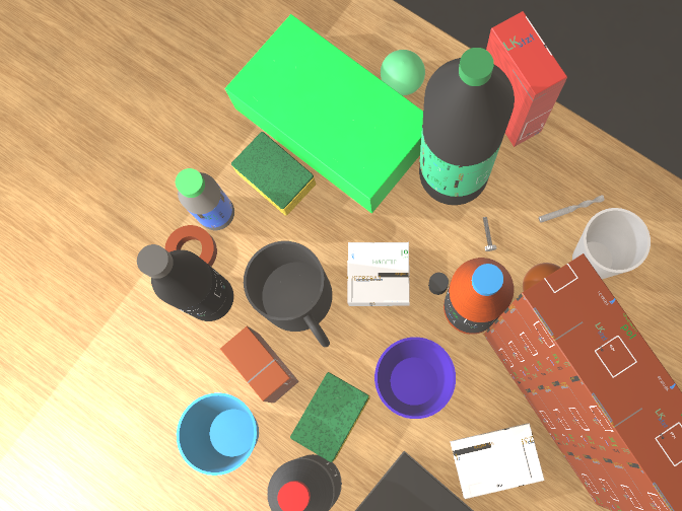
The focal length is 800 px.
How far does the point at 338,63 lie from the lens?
973 millimetres

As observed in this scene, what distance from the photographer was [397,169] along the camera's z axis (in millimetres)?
952

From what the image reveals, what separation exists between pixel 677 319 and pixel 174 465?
2.054ft

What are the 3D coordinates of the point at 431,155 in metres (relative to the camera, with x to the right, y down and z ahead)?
(0.098, -0.108, 0.857)

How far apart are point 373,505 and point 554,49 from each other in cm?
134.0

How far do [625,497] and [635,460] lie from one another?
136 millimetres

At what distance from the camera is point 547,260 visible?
970 mm

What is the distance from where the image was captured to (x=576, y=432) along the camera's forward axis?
0.77 metres

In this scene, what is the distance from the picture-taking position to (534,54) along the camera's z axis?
851mm

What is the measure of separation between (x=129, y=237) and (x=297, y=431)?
0.33m

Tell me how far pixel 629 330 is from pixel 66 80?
0.79 meters

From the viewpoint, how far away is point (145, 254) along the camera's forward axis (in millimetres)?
768

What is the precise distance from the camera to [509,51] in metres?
0.85

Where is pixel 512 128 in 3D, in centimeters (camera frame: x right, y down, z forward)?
(21.0, -15.6, 97.1)

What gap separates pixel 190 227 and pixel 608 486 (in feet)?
1.85

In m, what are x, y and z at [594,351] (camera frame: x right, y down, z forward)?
(0.205, 0.078, 0.637)

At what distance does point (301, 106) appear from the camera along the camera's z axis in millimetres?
965

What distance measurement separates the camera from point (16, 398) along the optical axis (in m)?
0.98
